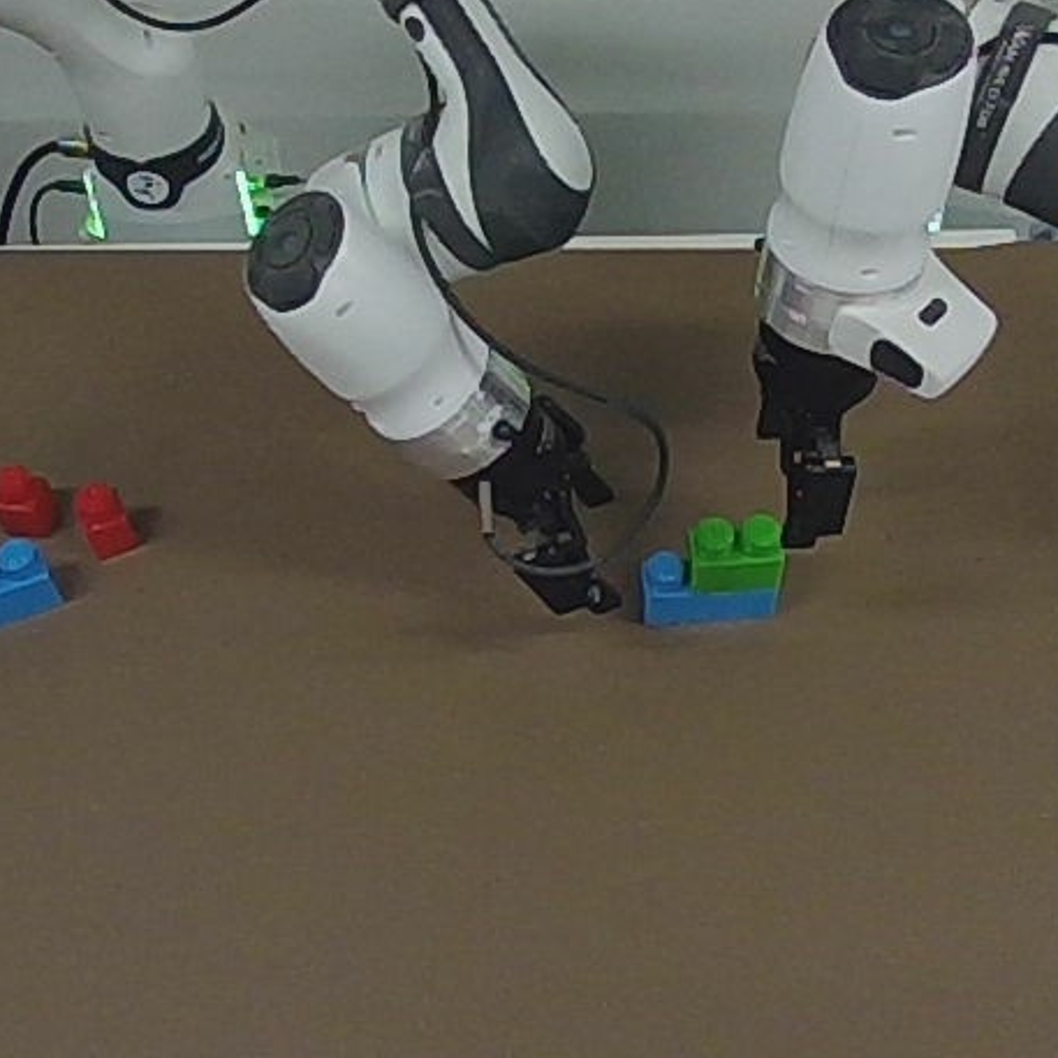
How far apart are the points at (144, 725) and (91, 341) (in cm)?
36.8
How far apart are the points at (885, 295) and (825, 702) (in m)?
0.349
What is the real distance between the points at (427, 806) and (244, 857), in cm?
12.1
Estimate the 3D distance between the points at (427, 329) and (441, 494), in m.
0.314
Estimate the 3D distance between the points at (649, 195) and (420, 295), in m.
1.307
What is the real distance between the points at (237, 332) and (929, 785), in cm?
66.1
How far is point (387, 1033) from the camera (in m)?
0.855
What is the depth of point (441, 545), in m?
1.060
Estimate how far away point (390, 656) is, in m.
1.005
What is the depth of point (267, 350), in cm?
116.9
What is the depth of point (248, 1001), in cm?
86.3
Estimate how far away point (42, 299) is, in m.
1.199
